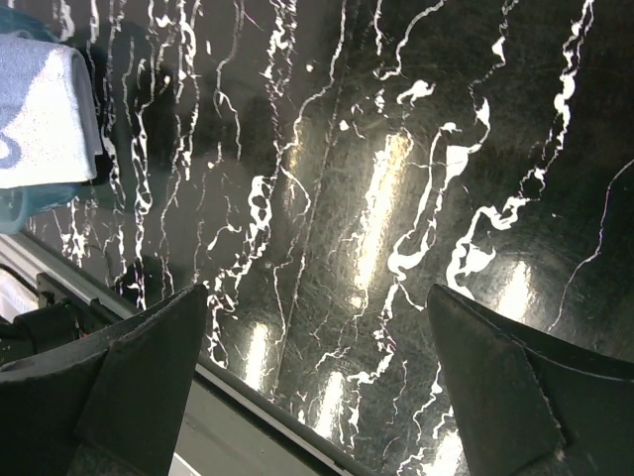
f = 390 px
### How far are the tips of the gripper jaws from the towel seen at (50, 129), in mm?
352 millimetres

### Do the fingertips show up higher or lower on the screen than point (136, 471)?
higher

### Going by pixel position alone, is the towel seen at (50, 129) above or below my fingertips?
above

